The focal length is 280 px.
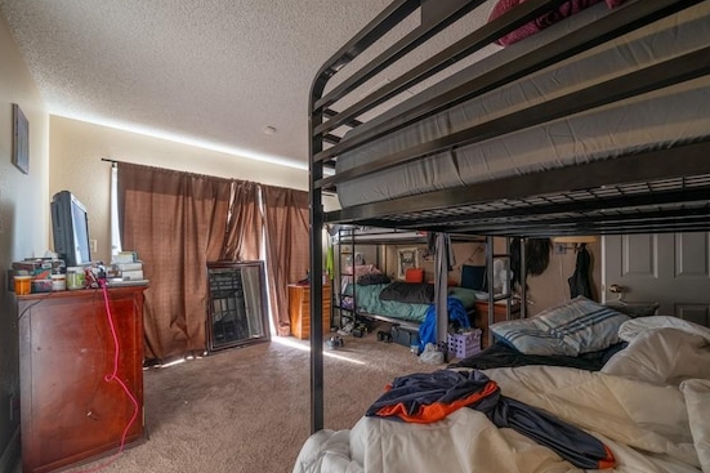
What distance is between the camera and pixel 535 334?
172cm

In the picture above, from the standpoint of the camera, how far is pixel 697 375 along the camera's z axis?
3.09 ft

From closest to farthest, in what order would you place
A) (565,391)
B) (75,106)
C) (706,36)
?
(706,36) < (565,391) < (75,106)

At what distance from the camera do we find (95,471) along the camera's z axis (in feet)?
4.90

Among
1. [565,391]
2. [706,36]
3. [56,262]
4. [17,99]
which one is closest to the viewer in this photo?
[706,36]

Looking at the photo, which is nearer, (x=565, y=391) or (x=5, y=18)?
(x=565, y=391)

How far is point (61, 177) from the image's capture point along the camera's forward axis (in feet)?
9.22

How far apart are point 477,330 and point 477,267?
1323mm

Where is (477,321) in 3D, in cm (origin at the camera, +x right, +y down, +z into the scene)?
(162, 113, 365)

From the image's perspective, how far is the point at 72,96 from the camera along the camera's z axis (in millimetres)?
2467

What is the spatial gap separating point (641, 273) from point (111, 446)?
3.80m

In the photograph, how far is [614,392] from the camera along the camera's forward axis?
825 millimetres

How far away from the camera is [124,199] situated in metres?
3.02

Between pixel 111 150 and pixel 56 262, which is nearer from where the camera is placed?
pixel 56 262

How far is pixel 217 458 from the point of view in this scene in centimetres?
156

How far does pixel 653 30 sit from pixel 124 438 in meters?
2.76

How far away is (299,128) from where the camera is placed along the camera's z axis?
3.05 m

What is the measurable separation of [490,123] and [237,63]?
6.52ft

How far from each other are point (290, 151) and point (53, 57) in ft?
6.87

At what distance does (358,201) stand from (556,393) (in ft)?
3.09

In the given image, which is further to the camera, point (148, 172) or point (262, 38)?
point (148, 172)

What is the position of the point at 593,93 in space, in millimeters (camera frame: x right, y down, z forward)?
(456, -270, 551)

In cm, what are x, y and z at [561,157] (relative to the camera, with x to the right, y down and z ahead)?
(48, -18, 66)
